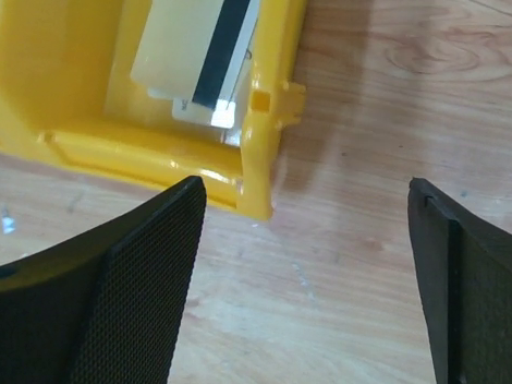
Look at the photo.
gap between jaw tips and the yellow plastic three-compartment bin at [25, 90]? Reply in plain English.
Straight-line range from the fingertips to the yellow plastic three-compartment bin at [25, 90]: 0.133 m.
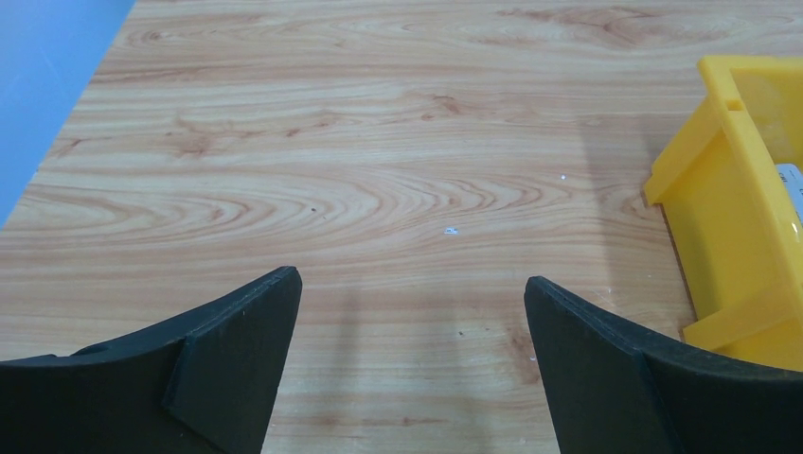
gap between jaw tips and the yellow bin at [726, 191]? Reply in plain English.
Straight-line range from the fingertips to the yellow bin at [726, 191]: 0.155 m.
